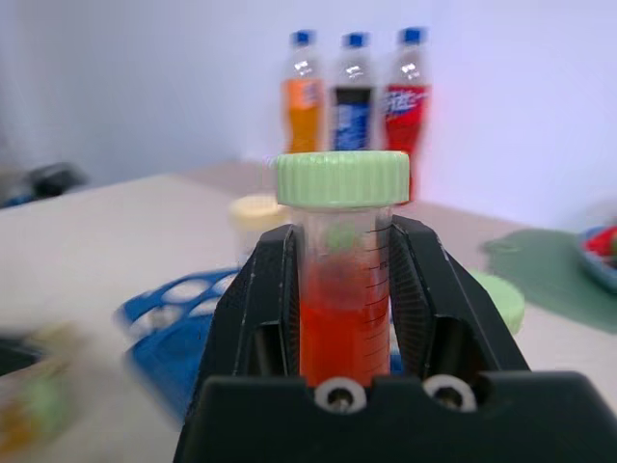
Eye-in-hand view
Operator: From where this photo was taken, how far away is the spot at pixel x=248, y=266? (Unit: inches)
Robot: 3.1 in
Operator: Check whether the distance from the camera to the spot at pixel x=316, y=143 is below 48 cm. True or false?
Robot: false
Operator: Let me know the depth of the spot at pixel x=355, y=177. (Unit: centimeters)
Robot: 8.2 cm
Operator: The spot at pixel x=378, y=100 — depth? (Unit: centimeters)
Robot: 59.1 cm
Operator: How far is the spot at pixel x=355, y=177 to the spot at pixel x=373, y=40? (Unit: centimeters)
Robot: 56.4 cm
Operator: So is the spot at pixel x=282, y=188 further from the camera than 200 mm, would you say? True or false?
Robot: false
